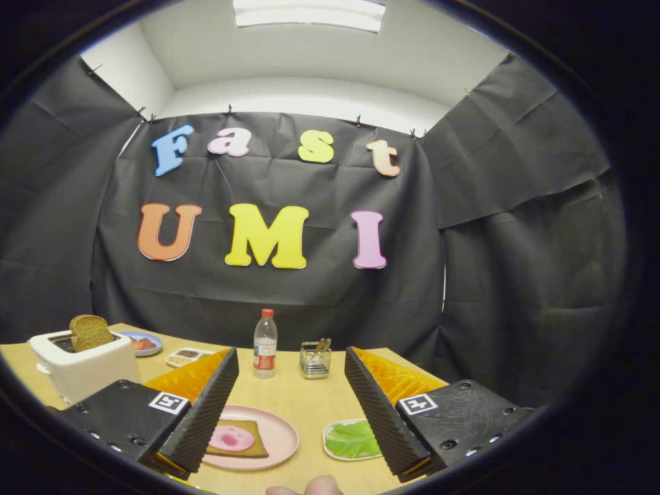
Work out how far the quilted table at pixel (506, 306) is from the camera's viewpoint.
can't see any quilted table
What's the 3D distance the table at pixel (295, 399) to the spot at pixel (328, 212)?
0.882 m
